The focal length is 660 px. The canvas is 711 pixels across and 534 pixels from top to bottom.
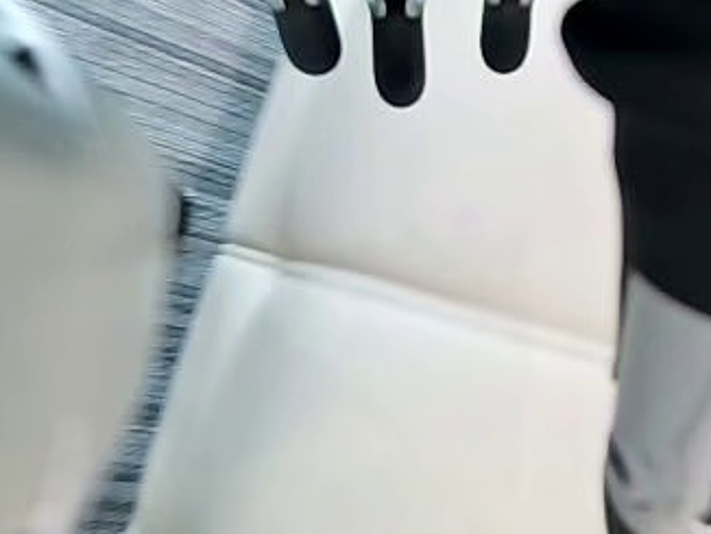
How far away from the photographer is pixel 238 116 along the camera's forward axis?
0.632 meters

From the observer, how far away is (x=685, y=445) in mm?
67

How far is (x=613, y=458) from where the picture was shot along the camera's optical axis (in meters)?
0.080

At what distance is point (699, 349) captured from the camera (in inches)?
2.33

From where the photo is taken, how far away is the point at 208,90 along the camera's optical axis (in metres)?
0.619

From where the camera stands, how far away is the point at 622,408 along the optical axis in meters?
0.074

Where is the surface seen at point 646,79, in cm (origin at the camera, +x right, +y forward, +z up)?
(2.4, 5.1, 1.6)

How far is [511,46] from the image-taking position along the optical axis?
0.168 metres

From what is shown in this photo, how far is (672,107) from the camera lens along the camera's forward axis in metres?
0.050

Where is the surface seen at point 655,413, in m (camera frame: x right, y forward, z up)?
(0.032, 0.069, -0.016)

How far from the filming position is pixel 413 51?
17.7 centimetres
